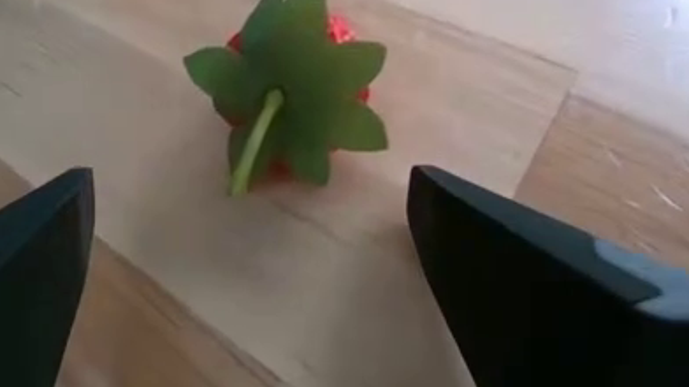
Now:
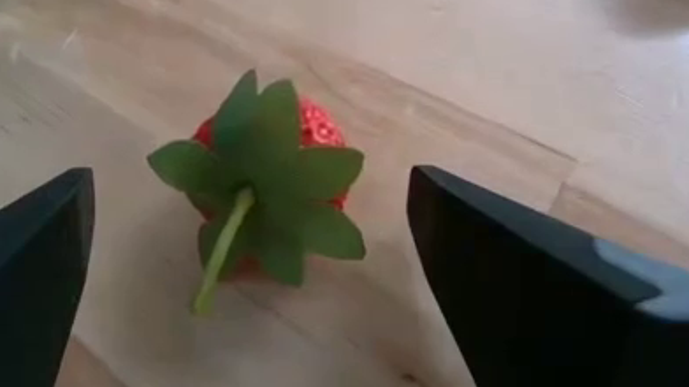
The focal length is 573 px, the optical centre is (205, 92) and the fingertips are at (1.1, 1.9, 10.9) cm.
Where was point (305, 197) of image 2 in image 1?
[331, 95]
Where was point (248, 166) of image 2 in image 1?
[276, 70]
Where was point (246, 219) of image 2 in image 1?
[276, 116]
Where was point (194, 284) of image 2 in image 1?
[225, 181]
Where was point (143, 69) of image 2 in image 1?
[161, 8]
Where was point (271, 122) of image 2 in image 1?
[298, 25]
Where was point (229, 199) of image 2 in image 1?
[258, 102]
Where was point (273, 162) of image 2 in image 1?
[300, 64]
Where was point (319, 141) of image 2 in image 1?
[342, 44]
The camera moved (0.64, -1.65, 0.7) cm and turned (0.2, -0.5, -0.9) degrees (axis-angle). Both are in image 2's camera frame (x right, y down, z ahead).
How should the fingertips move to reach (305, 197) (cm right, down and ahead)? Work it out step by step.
In image 1: (331, 95)
Lens distortion: small
With the camera's turn undone = (331, 95) rotated by (-0.2, 0.5, 0.9) degrees = (336, 99)
Shift in y = 99 - 197 = -98 px
Pixels from centre = 99 - 92 = 7 px
Depth = (focal length * move down - pixels from centre * move ahead) / shift = (573 * (-1.65) - 7 * 0.7) / (-98) = (-945.45 - 4.9) / (-98) = -950.35 / (-98) = 9.7 cm
Right of the camera = (x - centre x) * depth / focal length = (305 - 205) * 9.7 / 573 = 1.7 cm
Down from the camera = (y - centre y) * depth / focal length = (197 - 92) * 9.7 / 573 = 1.8 cm
From the fingertips = (right, down, depth) - fingertips = (1.7, 1.8, 9.7) - (1.1, 1.9, 10.9) = (0.6, -0.1, -1.2) cm
Between the fingers? yes
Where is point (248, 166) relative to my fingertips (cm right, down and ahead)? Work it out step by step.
In image 1: (276, 70)
Lens distortion: small
With the camera's turn undone = (276, 70) rotated by (-0.2, 0.5, 0.9) degrees = (281, 73)
Shift in y = 73 - 166 = -93 px
Pixels from centre = 73 - 92 = -19 px
Depth = (focal length * move down - pixels from centre * move ahead) / shift = (573 * (-1.65) - (-19) * 0.7) / (-93) = (-945.45 - (-13.3)) / (-93) = -932.15 / (-93) = 10.0 cm
Right of the camera = (x - centre x) * depth / focal length = (248 - 205) * 10.0 / 573 = 0.8 cm
Down from the camera = (y - centre y) * depth / focal length = (166 - 92) * 10.0 / 573 = 1.3 cm
From the fingertips = (right, down, depth) - fingertips = (0.8, 1.3, 10.0) - (1.1, 1.9, 10.9) = (-0.3, -0.6, -0.9) cm
Between the fingers? yes
